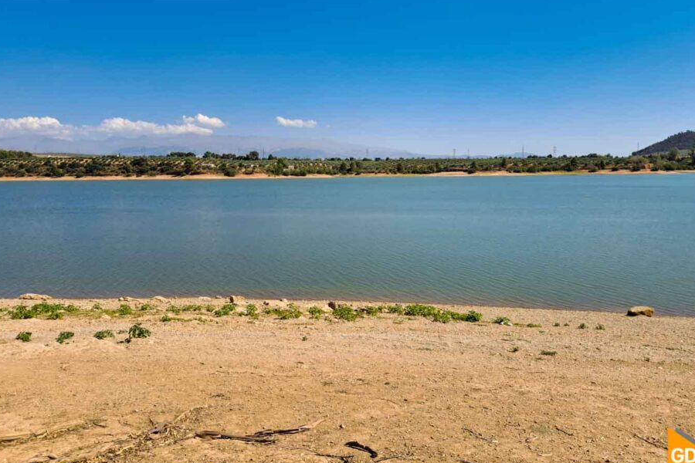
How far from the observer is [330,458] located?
17.4ft

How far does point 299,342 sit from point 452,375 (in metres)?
3.30

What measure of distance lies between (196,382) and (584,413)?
5408mm

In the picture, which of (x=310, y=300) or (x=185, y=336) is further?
(x=310, y=300)

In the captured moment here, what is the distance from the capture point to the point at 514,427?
6093 mm

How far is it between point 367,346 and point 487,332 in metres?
3.16

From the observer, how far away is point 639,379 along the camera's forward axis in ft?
25.9

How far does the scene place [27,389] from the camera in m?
7.10

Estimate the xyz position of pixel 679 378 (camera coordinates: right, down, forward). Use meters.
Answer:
(5.25, 2.33, 7.98)

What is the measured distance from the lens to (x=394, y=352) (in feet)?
30.6

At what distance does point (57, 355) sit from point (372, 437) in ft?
19.6

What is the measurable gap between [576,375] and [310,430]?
15.1 feet

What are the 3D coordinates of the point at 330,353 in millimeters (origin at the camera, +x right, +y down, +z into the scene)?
(-314, 2215, 9119)

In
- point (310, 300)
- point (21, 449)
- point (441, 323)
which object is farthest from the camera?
point (310, 300)

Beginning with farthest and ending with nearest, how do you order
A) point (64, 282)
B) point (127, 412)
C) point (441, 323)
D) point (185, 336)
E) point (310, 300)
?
1. point (64, 282)
2. point (310, 300)
3. point (441, 323)
4. point (185, 336)
5. point (127, 412)

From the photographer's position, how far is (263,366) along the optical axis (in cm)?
831

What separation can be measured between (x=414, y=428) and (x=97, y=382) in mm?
4696

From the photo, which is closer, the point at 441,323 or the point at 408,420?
the point at 408,420

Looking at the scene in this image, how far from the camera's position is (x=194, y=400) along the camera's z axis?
22.5 ft

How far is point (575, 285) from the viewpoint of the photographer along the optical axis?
1734cm

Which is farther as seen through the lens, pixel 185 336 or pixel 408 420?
pixel 185 336

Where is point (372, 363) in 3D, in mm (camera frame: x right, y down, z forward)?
(423, 2239, 8517)

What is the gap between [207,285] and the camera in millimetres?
18100
